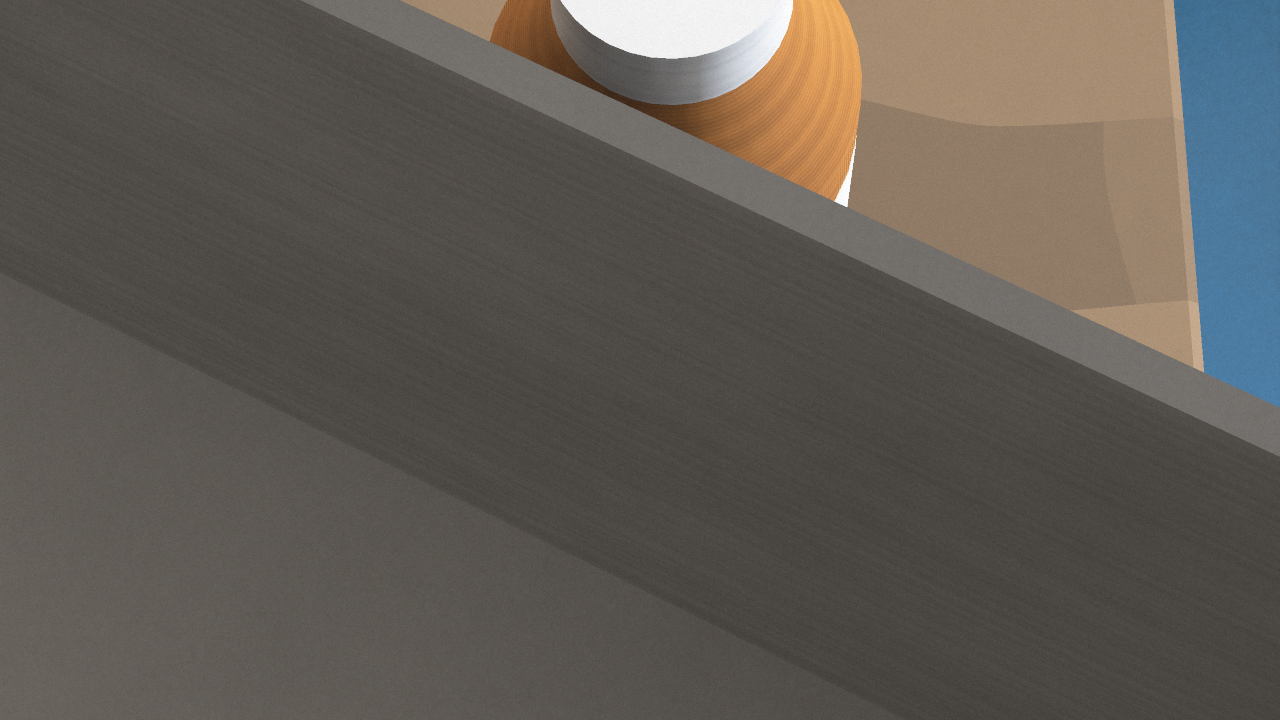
Euclidean distance pixel x=860, y=145 to pixel x=713, y=9 (centimetres) = 13.1
proximity winner pixel x=835, y=548 vs pixel x=196, y=648 = pixel x=835, y=548
distance from camera to pixel x=860, y=145 (centimetres) = 46.6
camera distance difference pixel x=191, y=630 vs pixel x=1069, y=704 (centimetres) = 5.7
